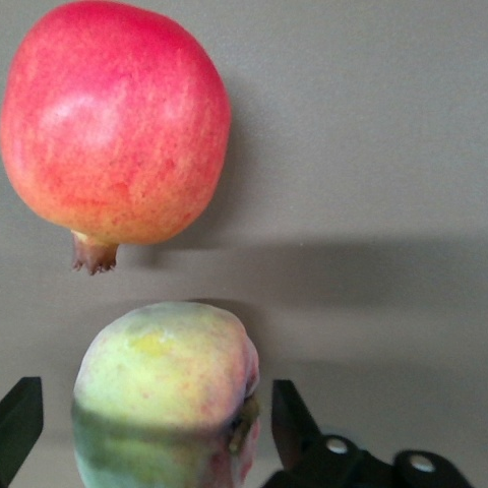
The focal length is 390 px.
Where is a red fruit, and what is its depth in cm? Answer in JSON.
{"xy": [115, 126], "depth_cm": 10.4}
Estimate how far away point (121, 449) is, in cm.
12.0
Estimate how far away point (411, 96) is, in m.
0.156
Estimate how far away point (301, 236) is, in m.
0.171
